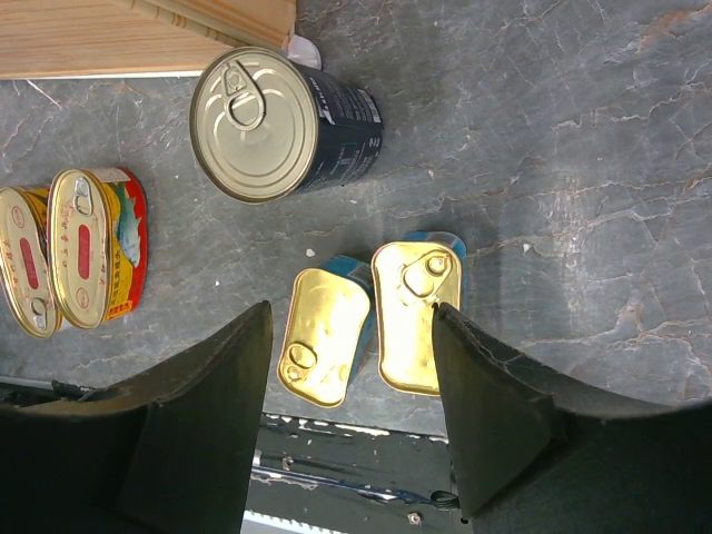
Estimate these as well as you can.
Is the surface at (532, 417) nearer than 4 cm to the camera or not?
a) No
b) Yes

a

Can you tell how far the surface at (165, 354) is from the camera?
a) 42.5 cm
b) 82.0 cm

a

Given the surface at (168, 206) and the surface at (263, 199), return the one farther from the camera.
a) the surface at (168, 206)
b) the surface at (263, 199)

a

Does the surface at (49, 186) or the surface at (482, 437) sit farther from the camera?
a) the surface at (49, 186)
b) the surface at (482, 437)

a

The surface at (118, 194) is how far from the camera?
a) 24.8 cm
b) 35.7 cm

b

